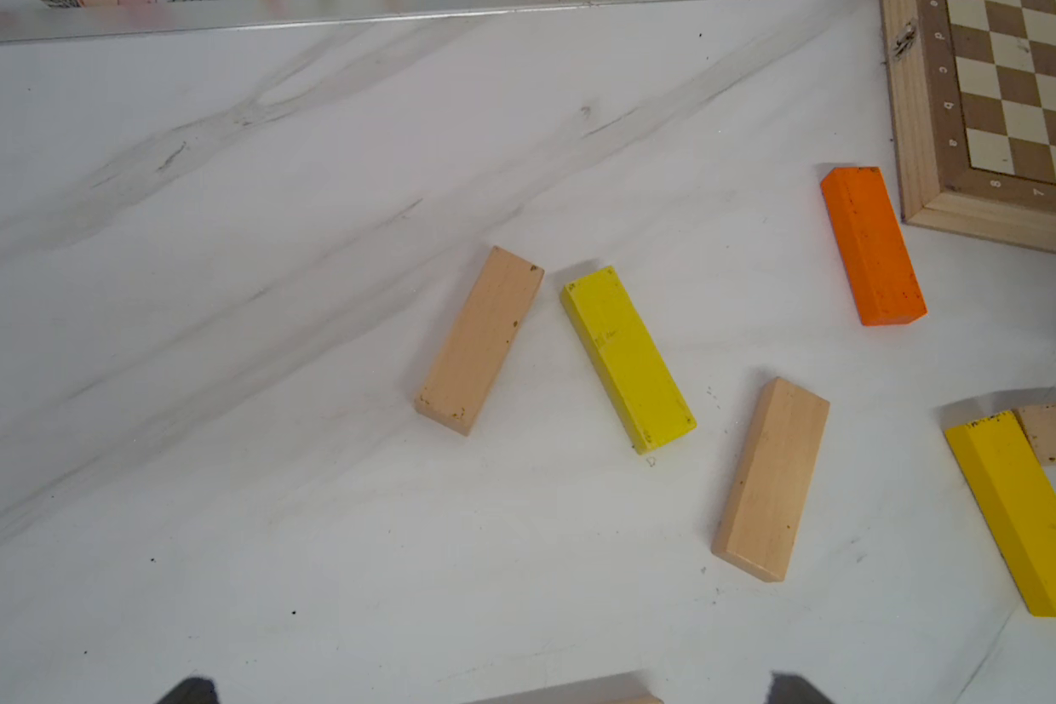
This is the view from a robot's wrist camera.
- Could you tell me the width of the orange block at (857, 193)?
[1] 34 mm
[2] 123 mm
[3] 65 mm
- [1]
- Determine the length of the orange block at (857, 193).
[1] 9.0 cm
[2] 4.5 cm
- [1]
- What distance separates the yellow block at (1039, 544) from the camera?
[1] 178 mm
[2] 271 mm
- [2]
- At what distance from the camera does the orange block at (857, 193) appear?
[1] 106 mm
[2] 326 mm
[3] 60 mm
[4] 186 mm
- [2]
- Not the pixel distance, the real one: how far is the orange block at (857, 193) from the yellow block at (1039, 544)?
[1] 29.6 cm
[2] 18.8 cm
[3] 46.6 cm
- [2]
